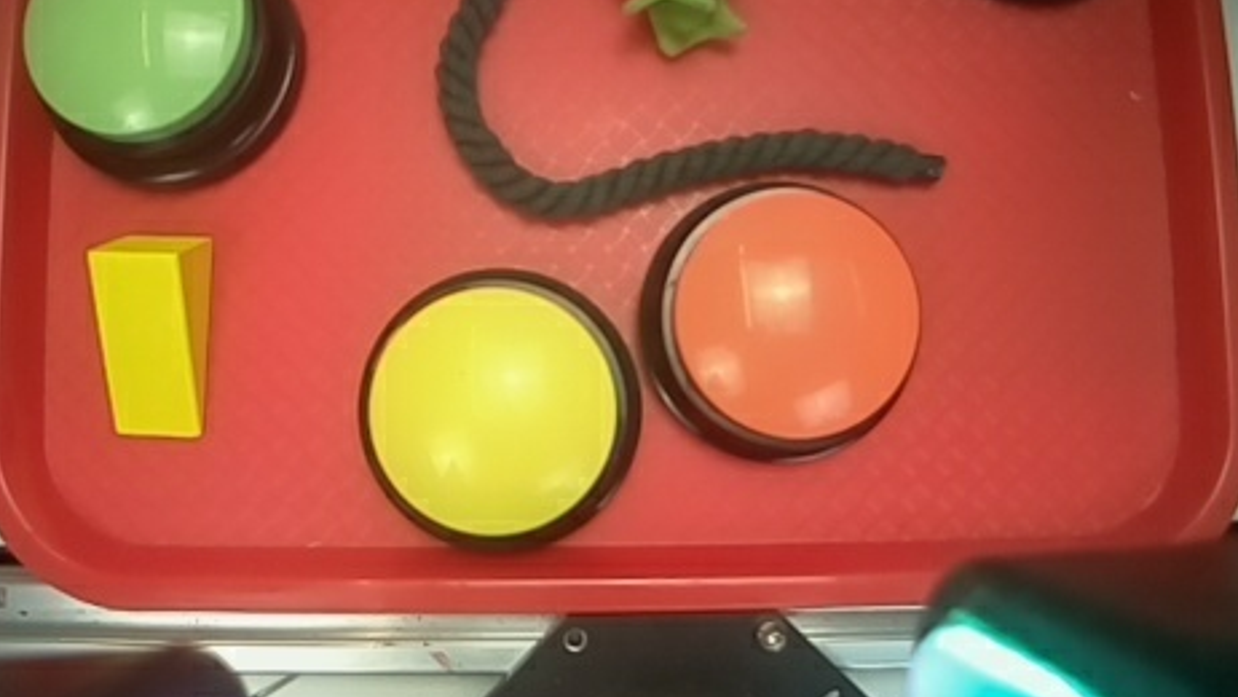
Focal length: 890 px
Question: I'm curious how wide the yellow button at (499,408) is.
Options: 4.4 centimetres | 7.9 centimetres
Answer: 7.9 centimetres

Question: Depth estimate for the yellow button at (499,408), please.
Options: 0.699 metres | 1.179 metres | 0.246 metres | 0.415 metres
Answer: 0.246 metres

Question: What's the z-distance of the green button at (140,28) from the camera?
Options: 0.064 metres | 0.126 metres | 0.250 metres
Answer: 0.250 metres

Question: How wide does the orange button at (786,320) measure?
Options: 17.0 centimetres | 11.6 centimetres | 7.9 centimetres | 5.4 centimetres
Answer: 7.9 centimetres

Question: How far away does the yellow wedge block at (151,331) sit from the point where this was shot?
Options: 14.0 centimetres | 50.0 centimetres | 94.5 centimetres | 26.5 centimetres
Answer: 26.5 centimetres

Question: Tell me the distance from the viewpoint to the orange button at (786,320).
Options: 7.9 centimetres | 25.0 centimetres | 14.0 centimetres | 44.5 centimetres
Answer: 25.0 centimetres

